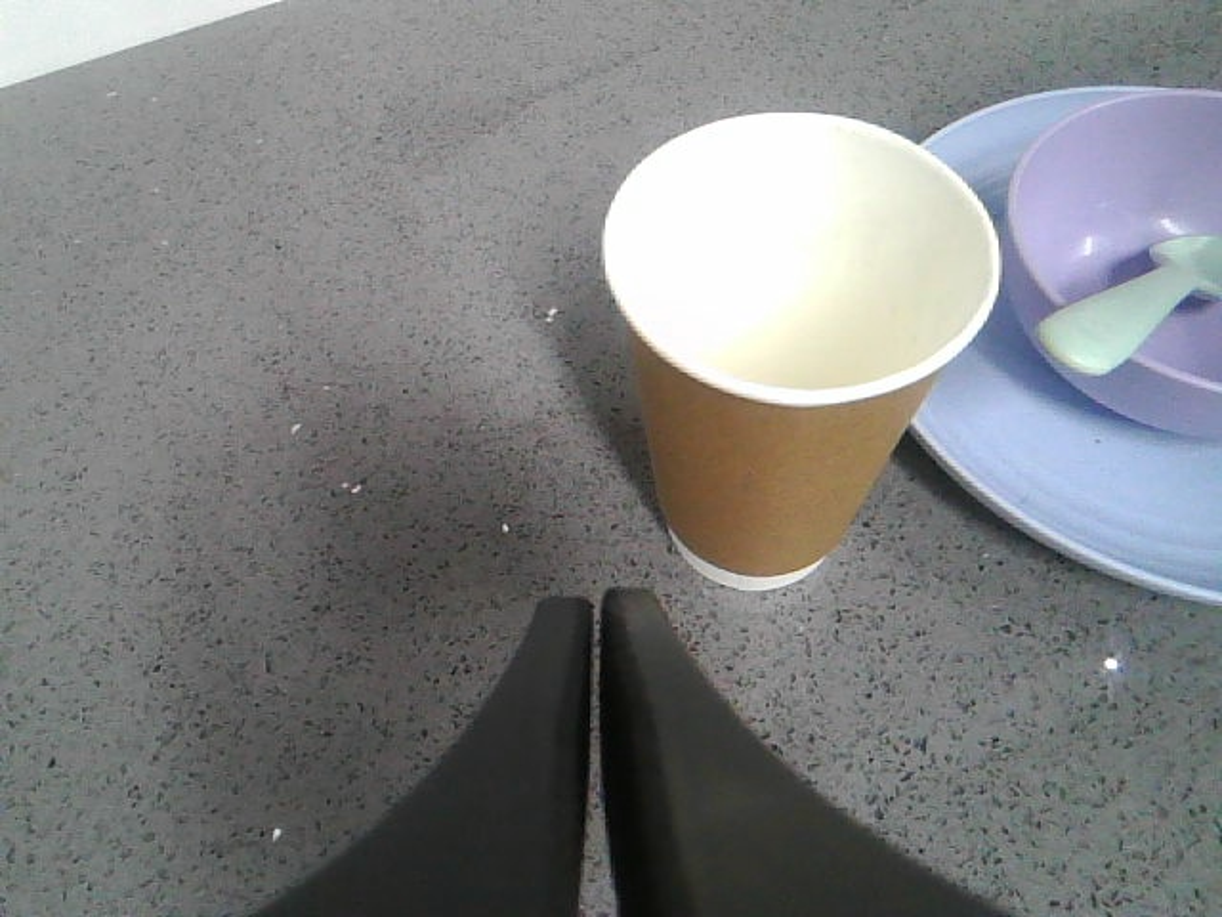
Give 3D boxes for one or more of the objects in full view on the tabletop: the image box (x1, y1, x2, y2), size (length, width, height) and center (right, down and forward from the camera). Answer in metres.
brown cup: [603, 115, 999, 590], [0.085, 0.084, 0.129], [0.047, -0.015, 0.267] m

